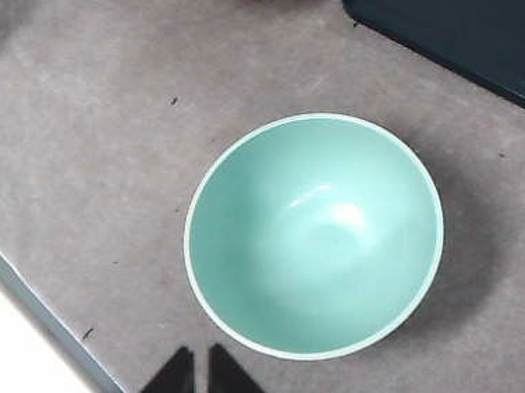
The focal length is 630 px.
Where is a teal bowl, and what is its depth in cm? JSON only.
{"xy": [315, 234], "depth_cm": 34.1}
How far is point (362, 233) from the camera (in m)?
0.330
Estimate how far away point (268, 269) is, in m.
0.341
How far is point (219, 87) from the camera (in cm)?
40.3
